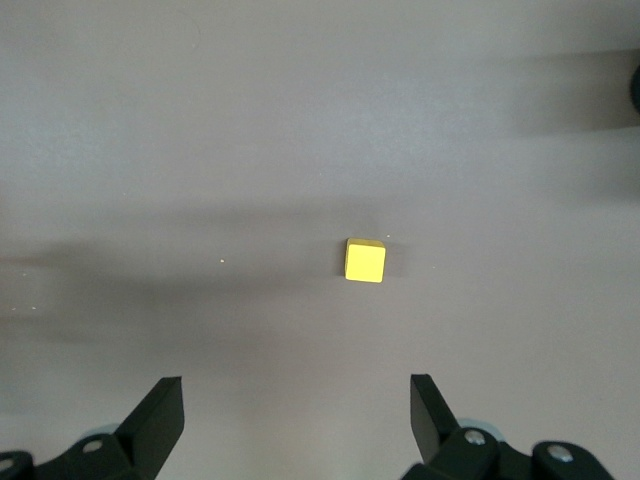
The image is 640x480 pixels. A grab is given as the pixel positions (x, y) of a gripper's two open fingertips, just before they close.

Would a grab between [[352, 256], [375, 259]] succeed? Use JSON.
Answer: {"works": false, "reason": "too_narrow"}

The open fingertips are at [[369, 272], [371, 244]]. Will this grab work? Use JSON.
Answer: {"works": false, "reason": "too_narrow"}

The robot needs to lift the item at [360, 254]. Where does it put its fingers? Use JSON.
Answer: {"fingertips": [[338, 255], [388, 260]]}

